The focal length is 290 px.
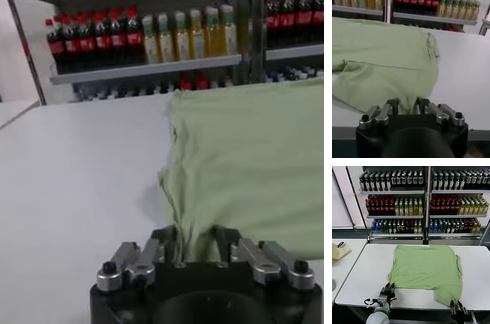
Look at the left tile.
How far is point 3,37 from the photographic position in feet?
6.532

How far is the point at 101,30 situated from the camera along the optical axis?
1.137 metres

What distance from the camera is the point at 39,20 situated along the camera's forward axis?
4.246 ft

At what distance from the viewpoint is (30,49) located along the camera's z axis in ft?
4.180

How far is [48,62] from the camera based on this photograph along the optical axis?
53.29 inches

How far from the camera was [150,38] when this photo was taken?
3.737 feet

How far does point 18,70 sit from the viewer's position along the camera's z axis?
2.100m
